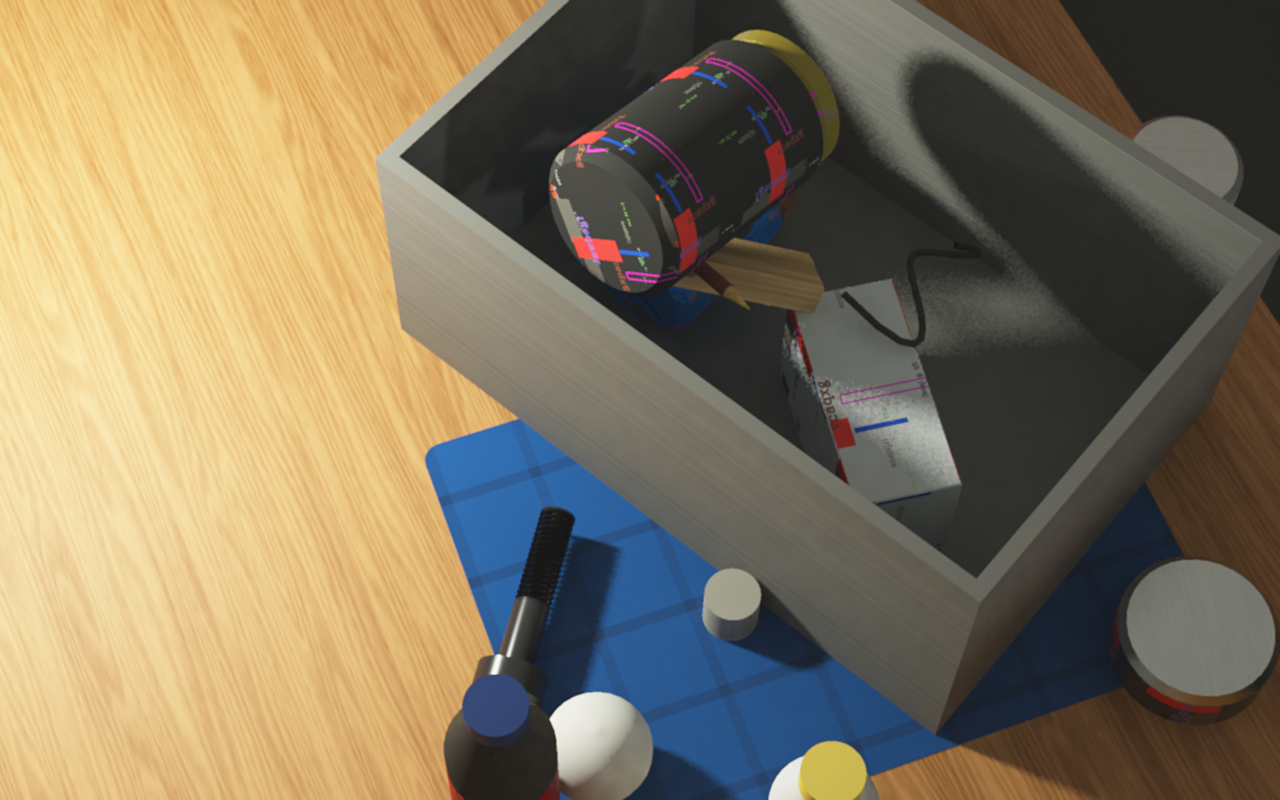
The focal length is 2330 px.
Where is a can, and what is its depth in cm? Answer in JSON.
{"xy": [1194, 640], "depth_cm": 120.6}
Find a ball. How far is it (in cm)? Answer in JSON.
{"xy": [601, 747], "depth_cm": 115.3}
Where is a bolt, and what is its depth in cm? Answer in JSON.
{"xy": [532, 605], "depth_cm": 121.8}
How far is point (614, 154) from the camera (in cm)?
112.1
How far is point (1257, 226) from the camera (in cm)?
116.9
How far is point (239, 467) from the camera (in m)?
1.288
